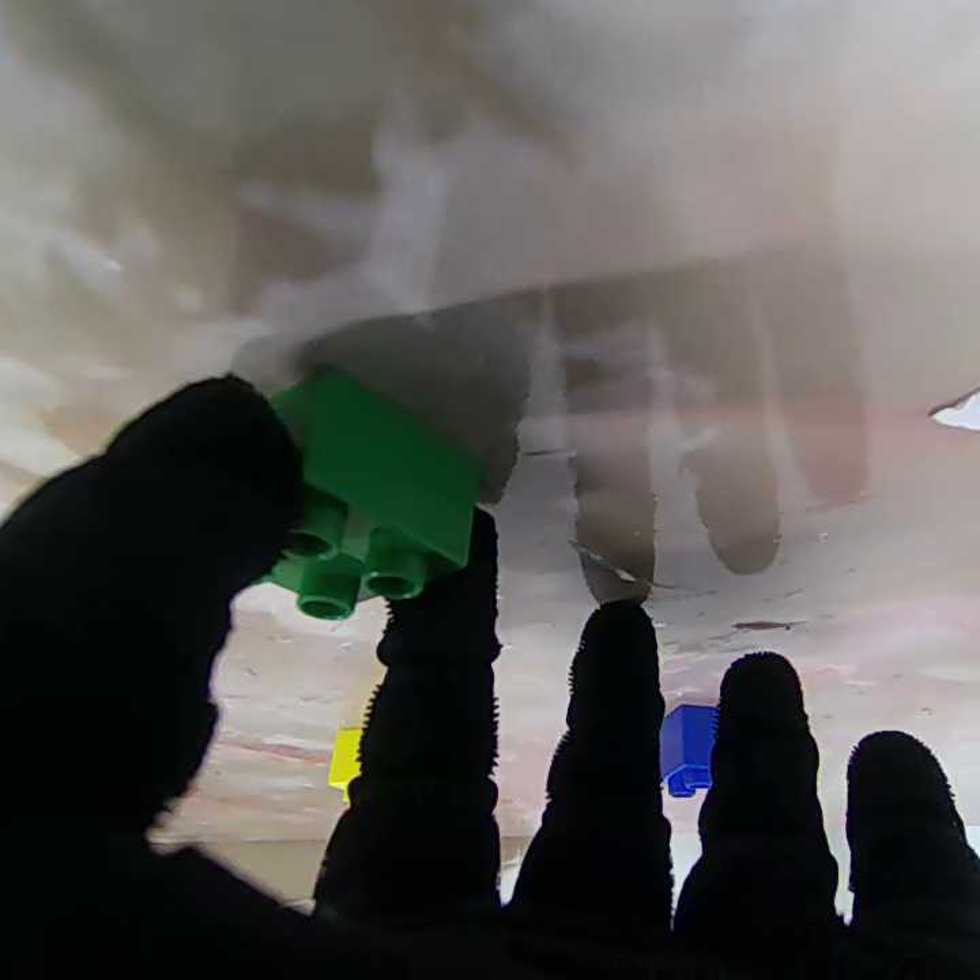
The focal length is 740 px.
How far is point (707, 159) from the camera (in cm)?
8.1
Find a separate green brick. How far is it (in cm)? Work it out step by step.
Position in the image: (384, 532)
Edge pixels: (370, 597), (376, 395)
Apparent span = √((376 - 370)² + (597 - 395)²) = 202 px
Real span ≈ 3.2 cm
Distance = focal length × real span / apparent span = 740 × 3.2 / 202 = 11.7 cm
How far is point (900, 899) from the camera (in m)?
0.114
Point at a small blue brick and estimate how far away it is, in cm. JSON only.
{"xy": [686, 732], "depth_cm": 24.2}
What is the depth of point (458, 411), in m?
0.117
